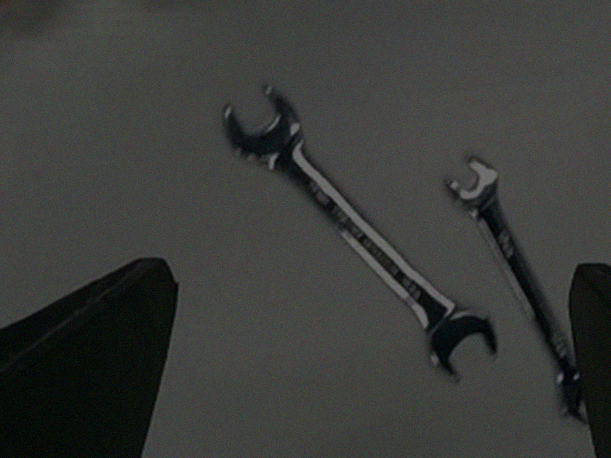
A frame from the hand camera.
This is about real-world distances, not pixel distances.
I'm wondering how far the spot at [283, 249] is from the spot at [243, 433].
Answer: About 84 millimeters.
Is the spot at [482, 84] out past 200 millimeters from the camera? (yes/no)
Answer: yes
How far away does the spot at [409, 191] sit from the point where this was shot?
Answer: I'd say 378 millimeters.
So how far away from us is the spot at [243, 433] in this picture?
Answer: The camera is 374 millimeters from the spot at [243, 433].
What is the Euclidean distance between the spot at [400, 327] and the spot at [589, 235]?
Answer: They're about 106 millimeters apart.
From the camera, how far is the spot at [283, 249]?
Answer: Roughly 371 millimeters from the viewpoint.
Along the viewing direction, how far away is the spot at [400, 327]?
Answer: Close to 382 millimeters.
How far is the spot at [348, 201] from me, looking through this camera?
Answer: Approximately 374 millimeters.
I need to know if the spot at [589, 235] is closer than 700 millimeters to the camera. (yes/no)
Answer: yes
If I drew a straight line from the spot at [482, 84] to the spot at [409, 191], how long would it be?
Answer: I'd say 62 millimeters.
